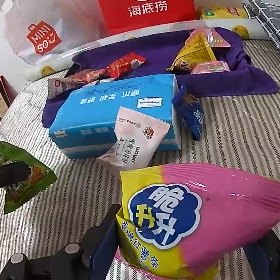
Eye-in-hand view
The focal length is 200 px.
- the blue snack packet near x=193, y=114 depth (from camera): 23 centimetres
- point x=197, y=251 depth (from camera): 7 centimetres
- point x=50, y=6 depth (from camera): 39 centimetres
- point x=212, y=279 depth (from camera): 9 centimetres
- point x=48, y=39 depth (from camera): 46 centimetres
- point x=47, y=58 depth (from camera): 50 centimetres
